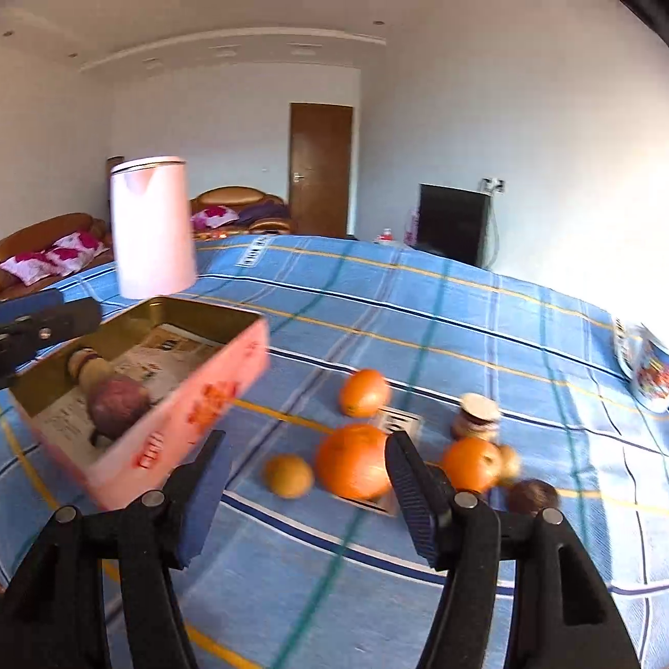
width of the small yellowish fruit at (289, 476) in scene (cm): 2.9
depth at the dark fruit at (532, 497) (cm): 13.7
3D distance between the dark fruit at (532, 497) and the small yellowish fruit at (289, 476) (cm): 14.6
